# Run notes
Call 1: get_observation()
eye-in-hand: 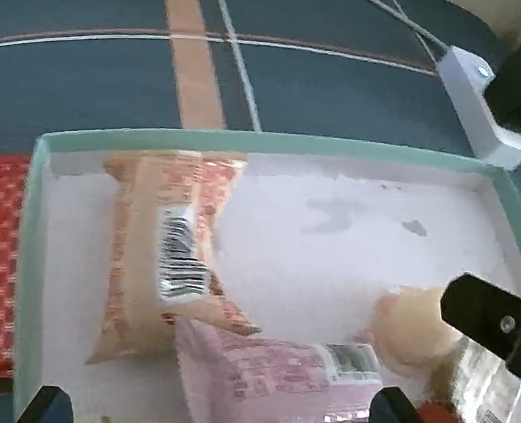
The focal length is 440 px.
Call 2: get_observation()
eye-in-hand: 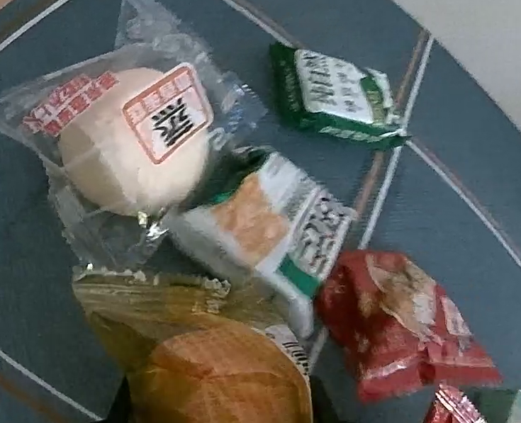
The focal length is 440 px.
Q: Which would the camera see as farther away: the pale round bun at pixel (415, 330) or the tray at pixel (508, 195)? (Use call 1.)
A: the tray
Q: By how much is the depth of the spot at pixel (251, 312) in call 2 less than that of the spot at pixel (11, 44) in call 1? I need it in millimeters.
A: 136 mm
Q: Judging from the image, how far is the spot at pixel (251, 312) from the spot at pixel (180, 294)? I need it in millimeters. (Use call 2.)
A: about 20 mm
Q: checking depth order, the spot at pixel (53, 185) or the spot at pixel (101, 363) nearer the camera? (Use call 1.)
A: the spot at pixel (101, 363)
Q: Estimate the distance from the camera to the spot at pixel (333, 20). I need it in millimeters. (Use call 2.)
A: about 285 mm
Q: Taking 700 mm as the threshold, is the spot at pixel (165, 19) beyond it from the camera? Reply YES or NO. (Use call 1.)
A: NO
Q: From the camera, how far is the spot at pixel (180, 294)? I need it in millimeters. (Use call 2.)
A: about 113 mm
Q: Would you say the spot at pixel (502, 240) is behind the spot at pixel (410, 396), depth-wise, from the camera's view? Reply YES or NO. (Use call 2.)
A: YES
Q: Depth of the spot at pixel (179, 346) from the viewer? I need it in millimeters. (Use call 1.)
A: about 143 mm
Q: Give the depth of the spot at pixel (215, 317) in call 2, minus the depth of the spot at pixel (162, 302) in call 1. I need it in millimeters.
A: -37 mm
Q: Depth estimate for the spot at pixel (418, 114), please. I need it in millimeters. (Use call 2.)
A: about 291 mm
